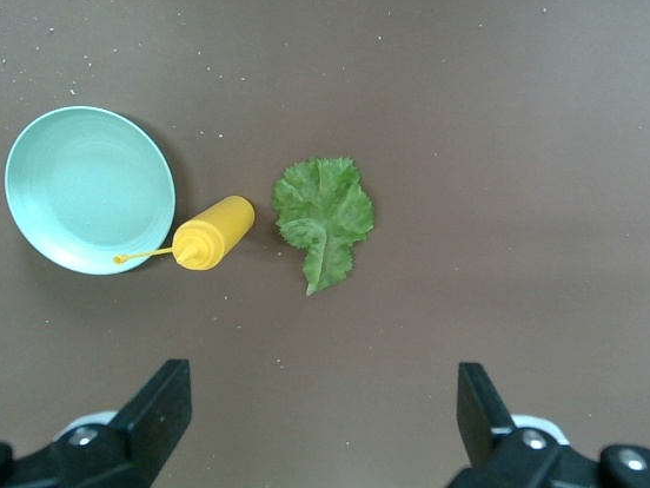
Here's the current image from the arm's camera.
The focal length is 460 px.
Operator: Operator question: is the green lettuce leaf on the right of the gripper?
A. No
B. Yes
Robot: A
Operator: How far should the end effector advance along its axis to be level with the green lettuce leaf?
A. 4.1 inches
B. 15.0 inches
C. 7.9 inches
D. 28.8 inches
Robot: B
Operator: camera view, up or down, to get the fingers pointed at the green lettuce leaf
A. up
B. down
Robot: A
